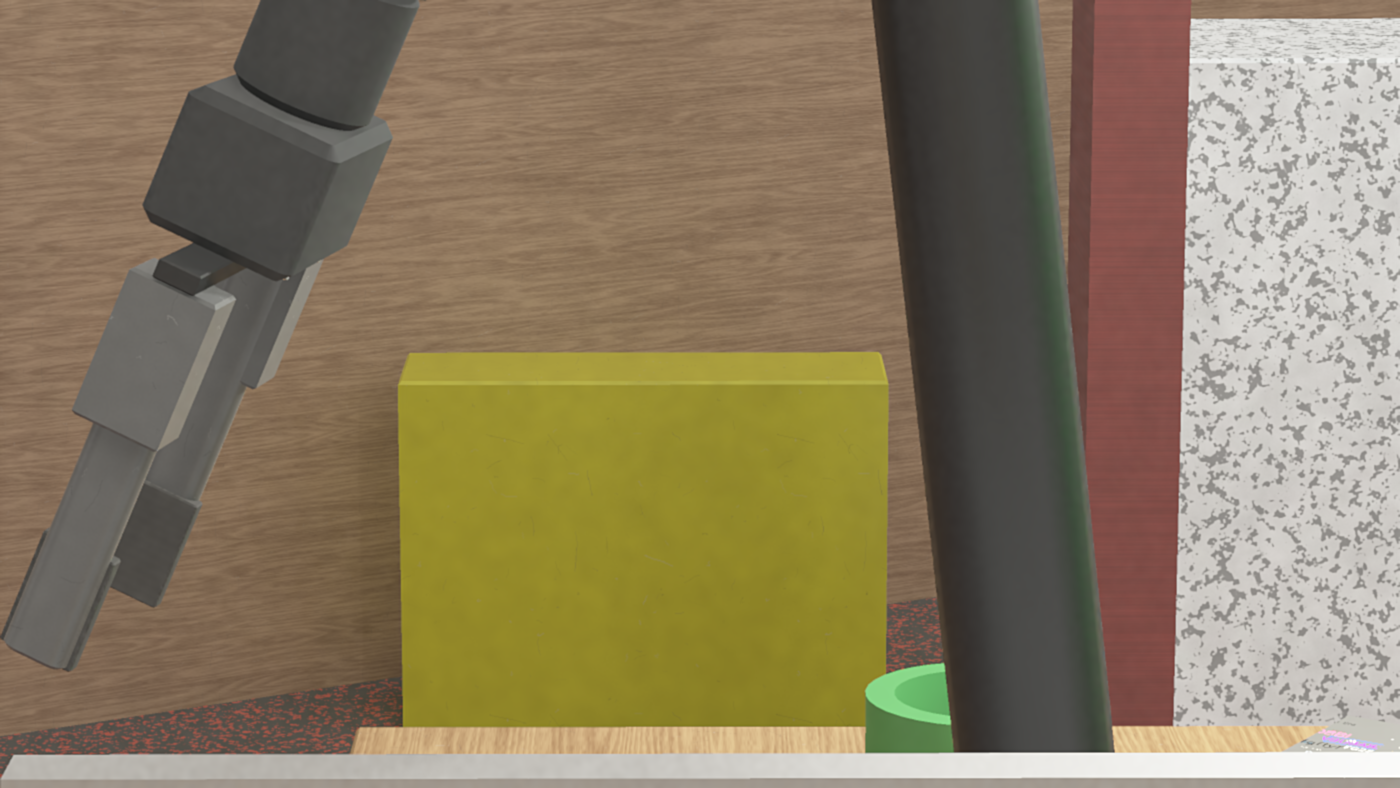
From where the picture was taken, the point at (x=928, y=714) is about one hundred seventy-five centimetres away.
In this image, the depth of the point at (x=737, y=23) is roughly five hundred thirty-three centimetres.
The point at (x=755, y=663) has a depth from the camera of five hundred centimetres.
Weighing the point at (x=1043, y=469) against the point at (x=827, y=653) for camera distance, the nearer is the point at (x=1043, y=469).
In camera coordinates, the point at (x=242, y=194) has a depth of one hundred eleven centimetres.
